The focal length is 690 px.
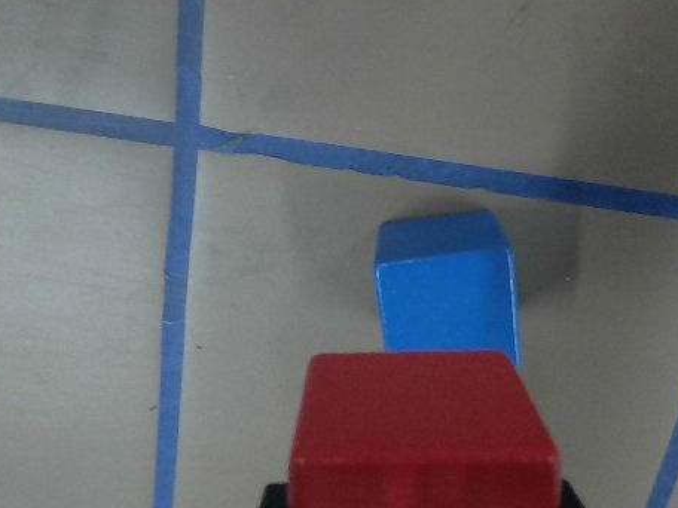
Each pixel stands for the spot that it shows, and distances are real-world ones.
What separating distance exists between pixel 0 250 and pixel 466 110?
0.678 ft

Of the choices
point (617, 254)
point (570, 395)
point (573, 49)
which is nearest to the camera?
point (573, 49)

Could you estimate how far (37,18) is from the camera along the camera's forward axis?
272 mm

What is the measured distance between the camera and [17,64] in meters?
0.28

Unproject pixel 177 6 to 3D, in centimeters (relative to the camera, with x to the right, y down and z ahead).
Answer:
(-6.1, -9.4, 26.7)

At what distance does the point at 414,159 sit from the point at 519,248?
0.192 ft

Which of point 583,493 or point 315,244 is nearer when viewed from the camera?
point 315,244

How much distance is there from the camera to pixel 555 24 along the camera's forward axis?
0.26 m

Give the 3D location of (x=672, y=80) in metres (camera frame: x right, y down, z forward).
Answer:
(0.127, -0.066, 0.261)

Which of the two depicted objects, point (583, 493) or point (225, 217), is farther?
point (583, 493)

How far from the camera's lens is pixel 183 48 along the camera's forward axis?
27.1 cm

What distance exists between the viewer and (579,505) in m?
0.14

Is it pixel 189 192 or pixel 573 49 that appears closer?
pixel 573 49

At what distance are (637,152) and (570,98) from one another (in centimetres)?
3.5

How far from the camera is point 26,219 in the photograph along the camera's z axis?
0.983 ft

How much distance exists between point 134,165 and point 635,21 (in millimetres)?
203

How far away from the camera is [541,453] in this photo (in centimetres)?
12.7

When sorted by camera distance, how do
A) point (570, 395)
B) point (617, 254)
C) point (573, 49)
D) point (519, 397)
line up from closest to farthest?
point (519, 397) → point (573, 49) → point (617, 254) → point (570, 395)

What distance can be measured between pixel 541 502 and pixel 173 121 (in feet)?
0.69

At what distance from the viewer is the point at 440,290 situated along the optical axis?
0.798 feet

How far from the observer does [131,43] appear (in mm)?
272

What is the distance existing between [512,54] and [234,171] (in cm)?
11.9

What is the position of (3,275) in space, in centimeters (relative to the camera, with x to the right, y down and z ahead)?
(-14.7, 1.0, 30.9)
